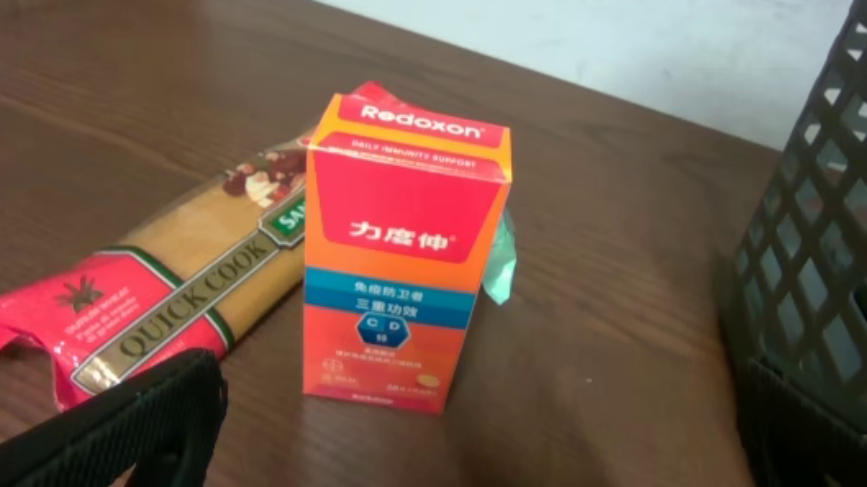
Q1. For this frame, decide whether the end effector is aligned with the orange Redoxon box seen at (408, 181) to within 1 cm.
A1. No

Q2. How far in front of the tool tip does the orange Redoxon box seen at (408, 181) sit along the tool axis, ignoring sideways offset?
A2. 9.1 cm

